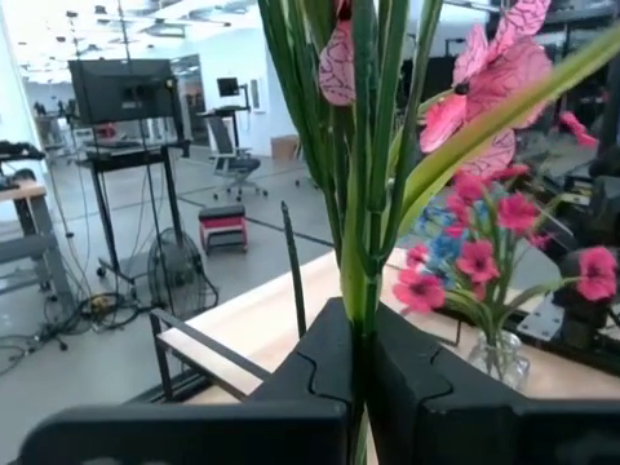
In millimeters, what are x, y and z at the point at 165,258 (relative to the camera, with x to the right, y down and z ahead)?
(-738, 135, 2133)

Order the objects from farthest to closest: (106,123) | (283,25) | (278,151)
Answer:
(278,151)
(106,123)
(283,25)

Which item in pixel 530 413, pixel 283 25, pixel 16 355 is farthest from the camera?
pixel 16 355

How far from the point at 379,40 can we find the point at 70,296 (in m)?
2.90

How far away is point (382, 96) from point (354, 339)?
5.0cm

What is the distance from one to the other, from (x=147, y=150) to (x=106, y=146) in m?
0.25

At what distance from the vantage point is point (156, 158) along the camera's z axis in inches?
109.52

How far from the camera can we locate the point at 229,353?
436 mm

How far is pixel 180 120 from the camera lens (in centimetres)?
265.2

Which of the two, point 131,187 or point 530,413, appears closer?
point 530,413

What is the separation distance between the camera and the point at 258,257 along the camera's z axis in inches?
123.16

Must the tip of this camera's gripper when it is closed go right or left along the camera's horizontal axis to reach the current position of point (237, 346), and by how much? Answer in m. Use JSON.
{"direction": "left", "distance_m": 0.089}

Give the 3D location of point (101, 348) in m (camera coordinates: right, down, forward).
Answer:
(-1.086, 0.601, 2.152)

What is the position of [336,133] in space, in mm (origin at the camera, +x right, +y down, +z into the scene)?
(6, -21, 91)

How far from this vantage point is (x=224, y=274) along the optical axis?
2.88 m

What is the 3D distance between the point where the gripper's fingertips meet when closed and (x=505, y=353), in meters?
0.41

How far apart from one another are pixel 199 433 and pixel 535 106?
9.8 centimetres

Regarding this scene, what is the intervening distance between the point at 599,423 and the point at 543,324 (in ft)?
2.43

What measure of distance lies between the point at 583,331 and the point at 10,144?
9.479 feet

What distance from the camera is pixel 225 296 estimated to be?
257.4 centimetres

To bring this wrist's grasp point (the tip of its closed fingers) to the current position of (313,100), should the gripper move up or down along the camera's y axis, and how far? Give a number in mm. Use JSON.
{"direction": "up", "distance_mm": 49}

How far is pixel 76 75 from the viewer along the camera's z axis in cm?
225.9

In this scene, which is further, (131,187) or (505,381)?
(131,187)

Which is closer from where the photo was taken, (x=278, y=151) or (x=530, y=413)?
(x=530, y=413)

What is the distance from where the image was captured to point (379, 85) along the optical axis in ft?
0.28

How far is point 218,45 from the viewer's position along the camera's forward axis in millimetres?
5354

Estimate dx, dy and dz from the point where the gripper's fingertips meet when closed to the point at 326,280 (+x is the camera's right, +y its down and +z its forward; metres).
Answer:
(0.013, 0.049, 0.488)
